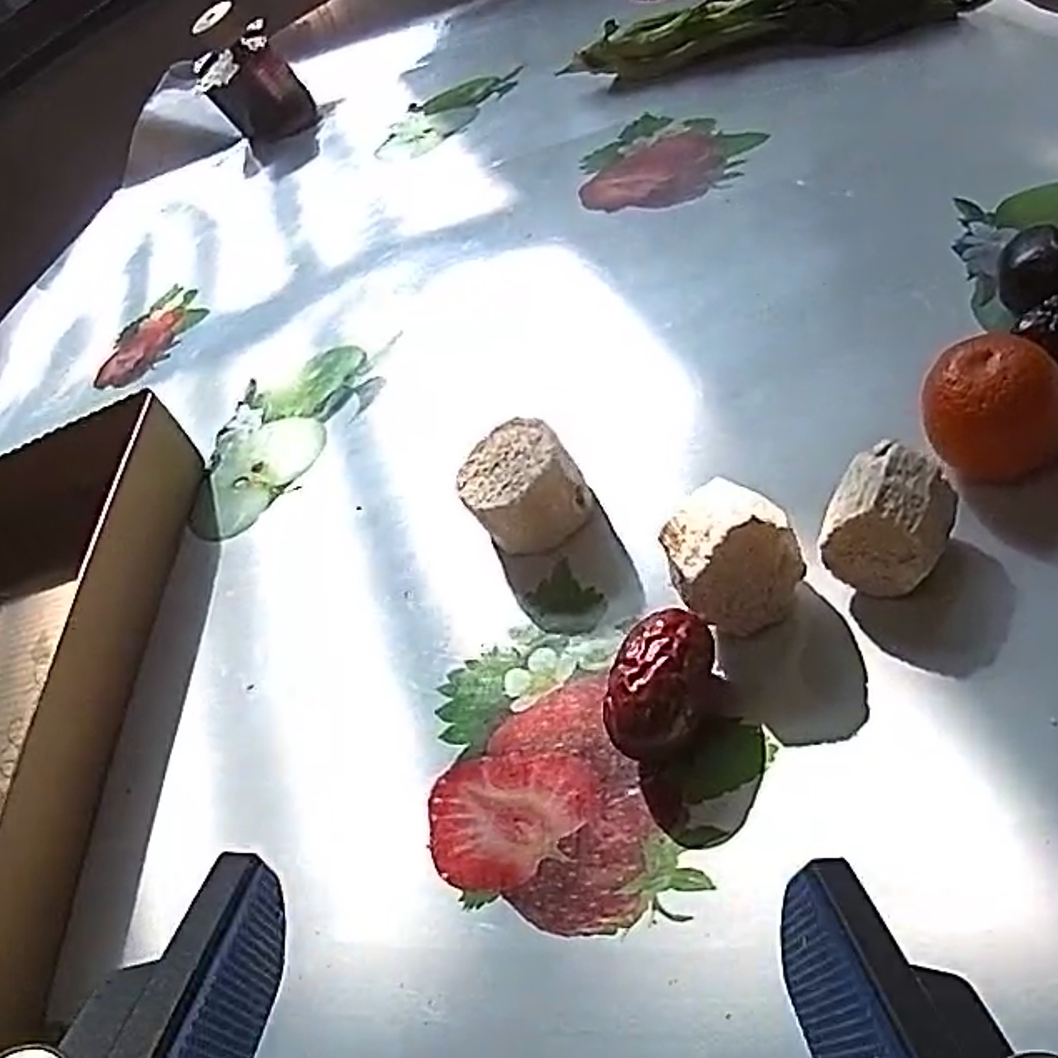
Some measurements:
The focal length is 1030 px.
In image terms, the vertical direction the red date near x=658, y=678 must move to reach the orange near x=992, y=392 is up.
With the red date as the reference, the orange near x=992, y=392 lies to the right in the picture.
